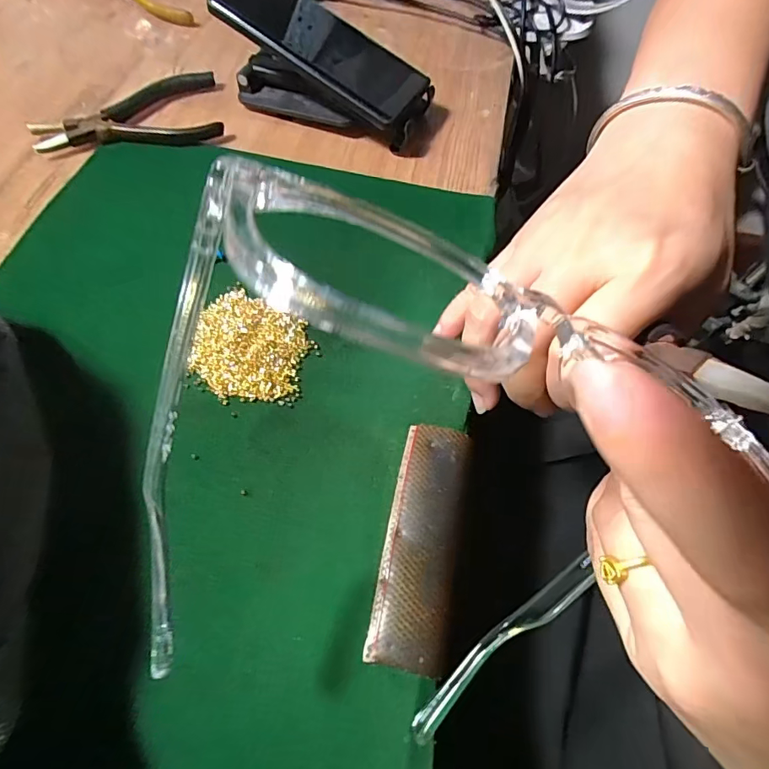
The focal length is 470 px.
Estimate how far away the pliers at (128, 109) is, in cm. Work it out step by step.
Edge pixels: (27, 125), (214, 88)
Actual size parallel to the image plane ≈ 15.4 cm
Apparent size = √((214 - 27)² + (125 - 88)²) = 191 px
Distance = focal length · actual size / apparent size = 470 · 15.4 / 191 = 37.9 cm
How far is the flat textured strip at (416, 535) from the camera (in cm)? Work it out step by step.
Edge pixels: (447, 428), (402, 670)
Actual size parallel to the image plane ≈ 12.4 cm
Apparent size = √((447 - 402)² + (670 - 428)²) = 246 px
Distance = focal length · actual size / apparent size = 470 · 12.4 / 246 = 23.7 cm
